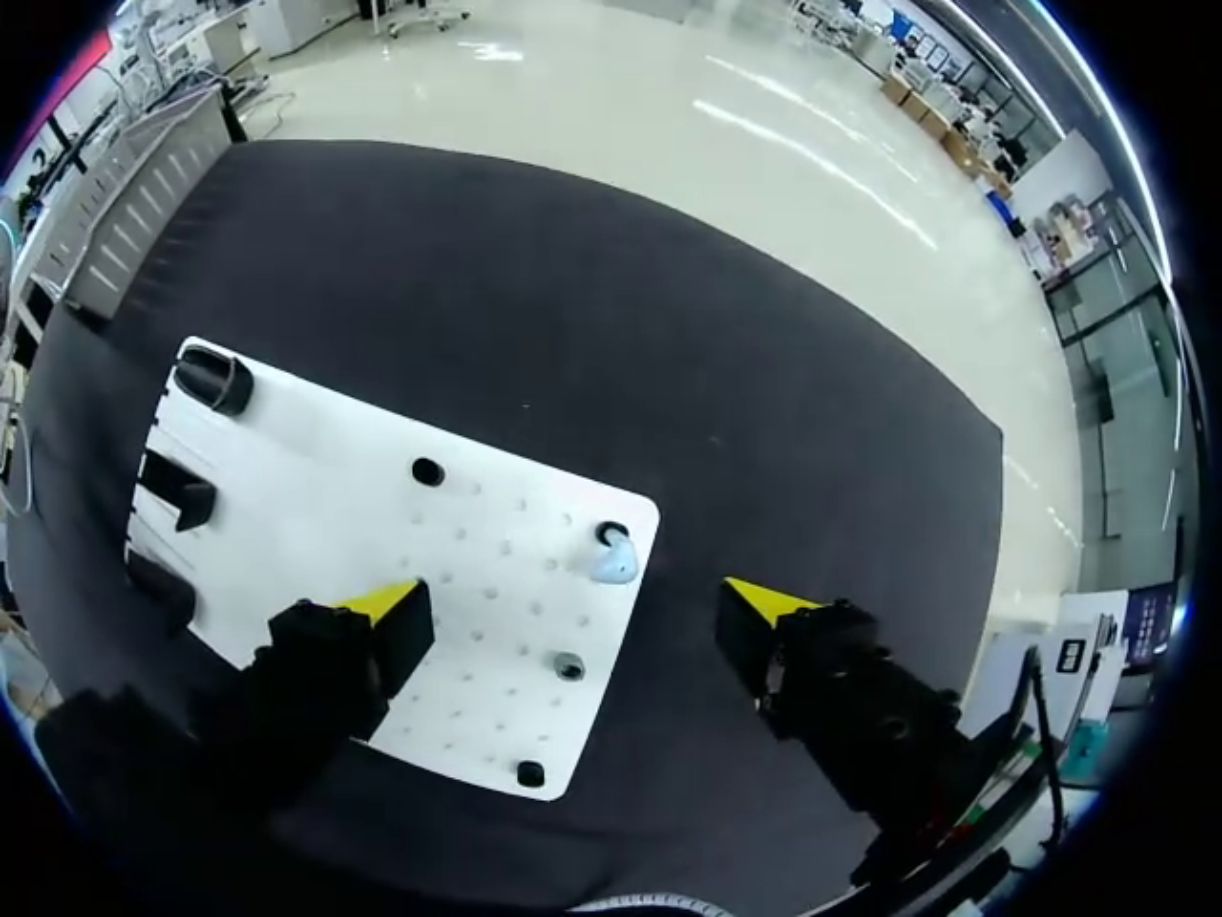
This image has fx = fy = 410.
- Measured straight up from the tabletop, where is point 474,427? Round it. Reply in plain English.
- Relative to the tabletop, the height of point 474,427 is 0cm.
